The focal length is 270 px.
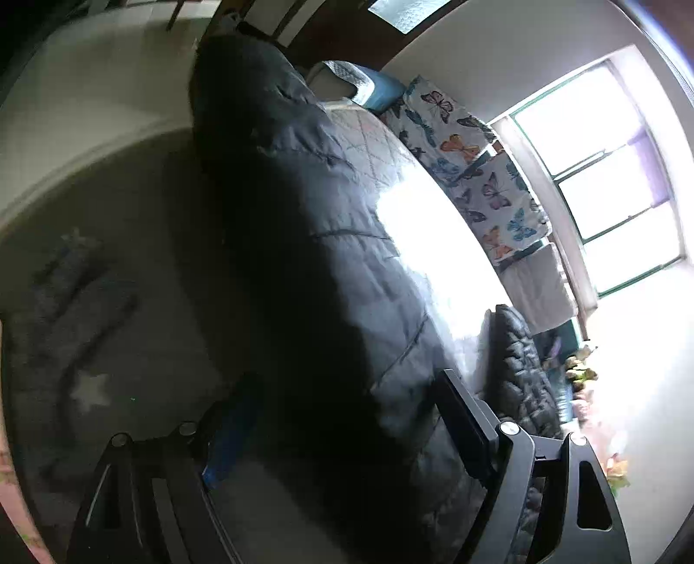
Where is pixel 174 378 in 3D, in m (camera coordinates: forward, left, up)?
(0.119, 0.093, -0.043)

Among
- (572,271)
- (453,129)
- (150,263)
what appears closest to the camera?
(150,263)

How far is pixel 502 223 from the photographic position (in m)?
1.48

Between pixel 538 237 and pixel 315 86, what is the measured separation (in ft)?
5.40

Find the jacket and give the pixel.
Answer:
(303, 260)

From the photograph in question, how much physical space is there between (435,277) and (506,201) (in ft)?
5.07

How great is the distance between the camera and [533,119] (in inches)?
64.18

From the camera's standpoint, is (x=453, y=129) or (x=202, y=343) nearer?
(x=202, y=343)

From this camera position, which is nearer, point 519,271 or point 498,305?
point 498,305

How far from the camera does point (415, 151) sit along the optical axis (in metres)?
1.42

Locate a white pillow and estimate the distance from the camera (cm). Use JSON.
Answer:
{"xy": [538, 290], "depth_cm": 157.3}

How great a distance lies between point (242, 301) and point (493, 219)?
1754 millimetres

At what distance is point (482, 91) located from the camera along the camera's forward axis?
4.085 feet

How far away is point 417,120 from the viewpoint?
133.2 centimetres

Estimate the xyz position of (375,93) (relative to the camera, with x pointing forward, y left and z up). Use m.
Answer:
(1.080, -0.153, 1.079)

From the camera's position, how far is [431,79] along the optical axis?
1352 millimetres

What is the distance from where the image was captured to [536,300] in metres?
1.60

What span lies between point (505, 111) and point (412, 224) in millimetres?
1839

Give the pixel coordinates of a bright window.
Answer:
[607, 182]

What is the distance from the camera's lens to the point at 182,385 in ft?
0.40
